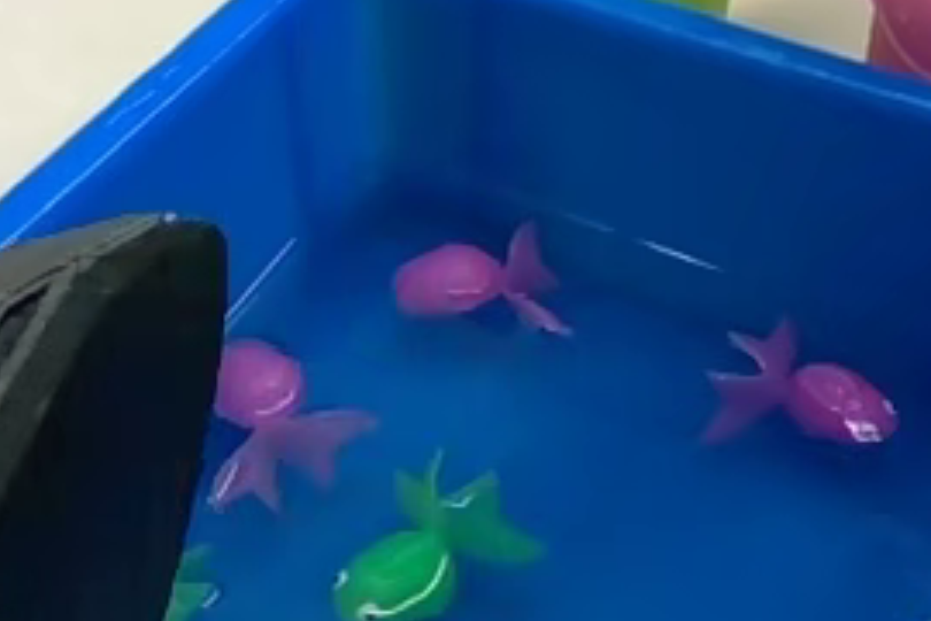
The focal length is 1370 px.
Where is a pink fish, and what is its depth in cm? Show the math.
Location: (260, 381)
Edge pixels: (238, 426), (369, 430)
Size in pixels = √((369 − 238)² + (430 − 426)²) = 131 px
Physical size ≈ 2.6 cm
Distance = focal length × physical size / size in pixels = 1370 × 2.6 / 131 = 27.2 cm
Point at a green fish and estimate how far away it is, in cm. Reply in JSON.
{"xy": [398, 584], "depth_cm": 24.5}
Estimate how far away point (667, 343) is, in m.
0.305
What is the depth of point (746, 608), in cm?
25.8
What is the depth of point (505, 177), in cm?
31.9
